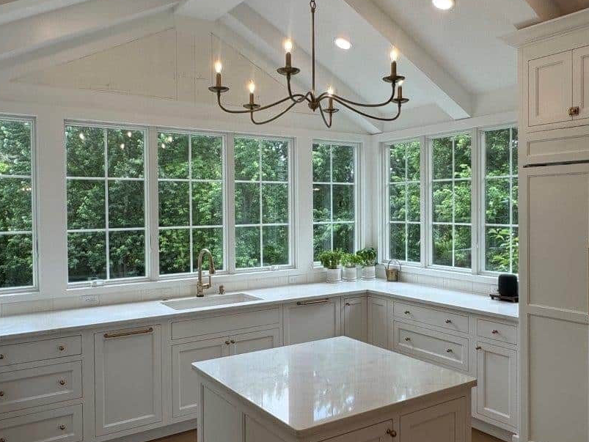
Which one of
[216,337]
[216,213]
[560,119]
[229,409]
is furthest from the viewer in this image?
[216,213]

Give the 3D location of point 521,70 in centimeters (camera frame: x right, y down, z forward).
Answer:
(135, -90, 320)

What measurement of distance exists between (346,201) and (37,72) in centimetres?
291

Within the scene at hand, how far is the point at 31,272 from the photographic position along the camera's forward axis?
3797 millimetres

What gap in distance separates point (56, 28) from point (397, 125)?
117 inches

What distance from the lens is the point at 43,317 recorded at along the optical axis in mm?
3576

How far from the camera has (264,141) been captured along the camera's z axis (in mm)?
4830

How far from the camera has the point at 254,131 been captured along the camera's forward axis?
4.68 meters

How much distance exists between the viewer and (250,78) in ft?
15.1

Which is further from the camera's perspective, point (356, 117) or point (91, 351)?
point (356, 117)

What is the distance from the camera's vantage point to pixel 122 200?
413 cm

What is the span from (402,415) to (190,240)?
9.12ft

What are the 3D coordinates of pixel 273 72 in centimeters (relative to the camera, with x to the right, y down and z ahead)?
(-18, -129, 472)

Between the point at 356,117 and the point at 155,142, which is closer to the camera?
the point at 155,142

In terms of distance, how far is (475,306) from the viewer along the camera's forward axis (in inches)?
147

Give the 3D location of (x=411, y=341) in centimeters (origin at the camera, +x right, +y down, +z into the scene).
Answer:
(90, 92, 420)

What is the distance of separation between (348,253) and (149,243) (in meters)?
1.97

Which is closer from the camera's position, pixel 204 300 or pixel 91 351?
pixel 91 351

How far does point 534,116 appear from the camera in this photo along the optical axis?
3132 millimetres

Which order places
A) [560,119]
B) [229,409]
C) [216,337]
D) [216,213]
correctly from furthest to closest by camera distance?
[216,213] → [216,337] → [560,119] → [229,409]

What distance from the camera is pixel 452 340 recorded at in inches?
152

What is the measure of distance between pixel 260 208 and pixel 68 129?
5.53 ft

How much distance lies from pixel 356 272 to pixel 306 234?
0.60m
